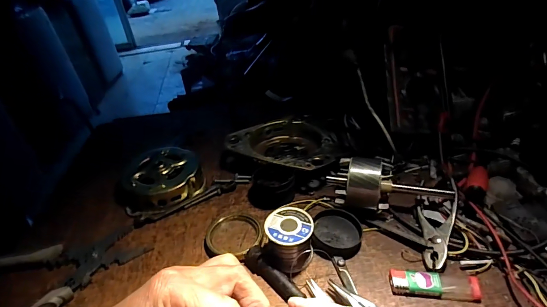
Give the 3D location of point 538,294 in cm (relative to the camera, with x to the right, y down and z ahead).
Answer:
(25.7, 13.7, 31.8)

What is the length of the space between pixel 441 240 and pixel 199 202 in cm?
30.6

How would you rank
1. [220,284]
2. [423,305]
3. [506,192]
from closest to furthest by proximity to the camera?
[220,284], [423,305], [506,192]

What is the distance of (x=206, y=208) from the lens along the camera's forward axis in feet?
1.467

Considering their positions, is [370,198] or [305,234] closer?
[305,234]

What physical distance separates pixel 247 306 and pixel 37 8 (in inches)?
111.27

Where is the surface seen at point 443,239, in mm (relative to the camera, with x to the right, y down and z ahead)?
(189, 96, 365)

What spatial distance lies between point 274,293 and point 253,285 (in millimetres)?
111

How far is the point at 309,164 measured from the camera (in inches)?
17.54

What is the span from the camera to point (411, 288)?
329mm

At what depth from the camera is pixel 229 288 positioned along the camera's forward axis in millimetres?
239

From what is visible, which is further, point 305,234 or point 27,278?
point 27,278

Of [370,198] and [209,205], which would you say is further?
[209,205]

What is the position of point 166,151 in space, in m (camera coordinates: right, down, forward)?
(-0.167, -0.003, 0.511)

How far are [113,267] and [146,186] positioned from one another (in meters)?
0.110

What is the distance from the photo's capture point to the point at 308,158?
460 mm

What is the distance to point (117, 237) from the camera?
16.40 inches

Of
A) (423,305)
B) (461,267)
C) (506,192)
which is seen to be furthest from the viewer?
(506,192)

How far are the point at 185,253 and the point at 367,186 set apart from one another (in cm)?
23.1

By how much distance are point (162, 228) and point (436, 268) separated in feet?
1.065

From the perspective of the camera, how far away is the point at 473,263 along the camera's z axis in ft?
1.128

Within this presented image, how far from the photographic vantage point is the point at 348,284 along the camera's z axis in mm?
338

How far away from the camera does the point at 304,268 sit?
364 millimetres
